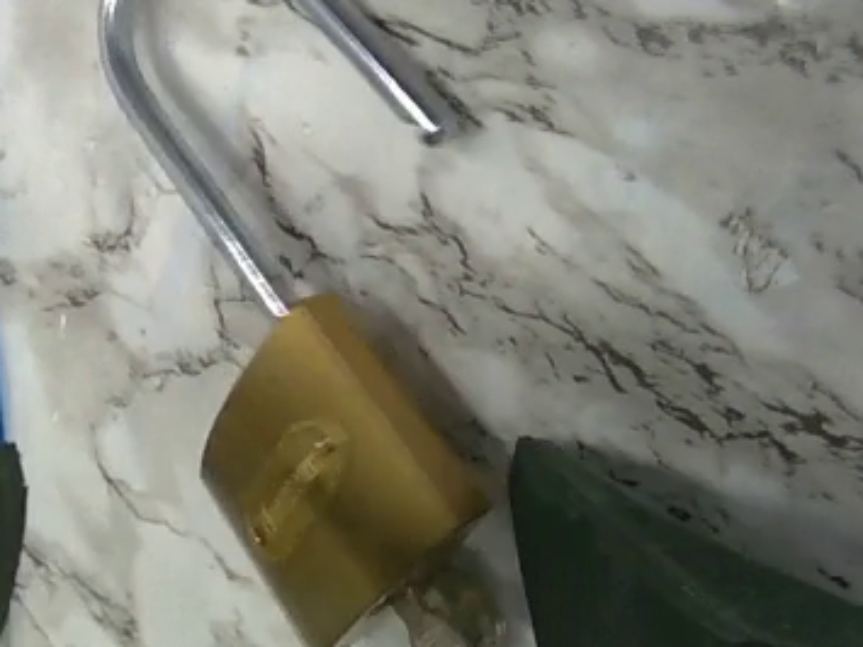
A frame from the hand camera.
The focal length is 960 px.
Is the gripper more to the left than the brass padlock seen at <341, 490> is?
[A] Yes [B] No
[A] Yes
